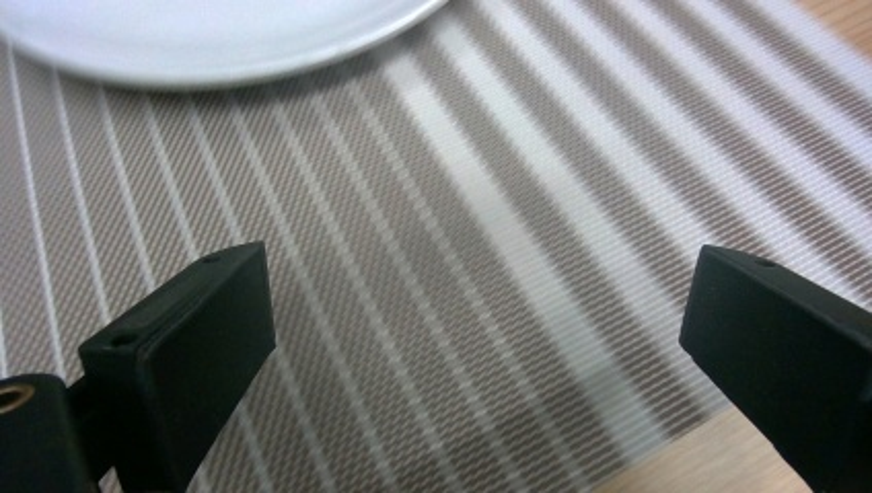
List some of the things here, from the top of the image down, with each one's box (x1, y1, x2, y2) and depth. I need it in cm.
- white plate: [0, 0, 446, 88], 15.3 cm
- striped placemat: [0, 0, 872, 491], 12.7 cm

